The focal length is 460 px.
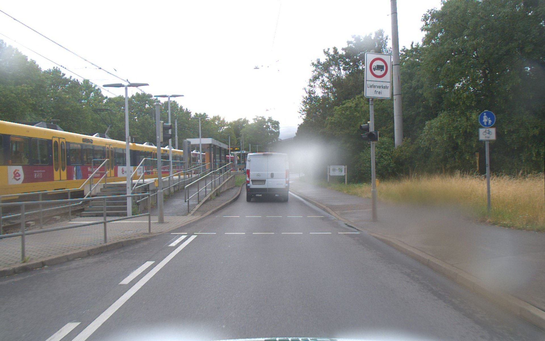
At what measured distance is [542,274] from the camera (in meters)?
5.87

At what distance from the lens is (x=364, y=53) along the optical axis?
43.3 ft

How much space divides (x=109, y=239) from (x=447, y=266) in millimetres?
6331

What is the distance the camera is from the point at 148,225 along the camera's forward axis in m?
12.0

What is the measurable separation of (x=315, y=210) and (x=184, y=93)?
954 cm

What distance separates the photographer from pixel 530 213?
1114 cm

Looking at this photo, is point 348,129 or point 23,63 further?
point 23,63

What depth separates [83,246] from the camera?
835 cm

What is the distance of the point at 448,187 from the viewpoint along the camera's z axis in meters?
15.4

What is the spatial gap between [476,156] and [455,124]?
1907 mm

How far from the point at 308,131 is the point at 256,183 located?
77.2 feet

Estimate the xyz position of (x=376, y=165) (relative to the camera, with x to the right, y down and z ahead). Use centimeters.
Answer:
(651, -15, 3010)

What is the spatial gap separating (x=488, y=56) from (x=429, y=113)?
4896mm

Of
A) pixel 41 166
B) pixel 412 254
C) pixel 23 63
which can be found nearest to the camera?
pixel 412 254

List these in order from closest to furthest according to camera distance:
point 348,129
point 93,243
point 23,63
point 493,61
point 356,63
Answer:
1. point 93,243
2. point 356,63
3. point 493,61
4. point 348,129
5. point 23,63

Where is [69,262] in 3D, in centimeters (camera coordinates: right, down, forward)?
(-327, 142, 722)

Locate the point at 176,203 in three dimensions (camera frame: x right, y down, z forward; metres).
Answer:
(-3.87, 1.29, 17.63)

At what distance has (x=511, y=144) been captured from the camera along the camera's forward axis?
79.2 feet

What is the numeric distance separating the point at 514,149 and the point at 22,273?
24760mm

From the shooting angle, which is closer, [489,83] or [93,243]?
[93,243]

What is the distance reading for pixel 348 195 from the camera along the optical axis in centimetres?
2149

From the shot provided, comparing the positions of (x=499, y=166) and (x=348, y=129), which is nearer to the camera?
(x=499, y=166)

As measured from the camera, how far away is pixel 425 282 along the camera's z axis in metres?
6.12
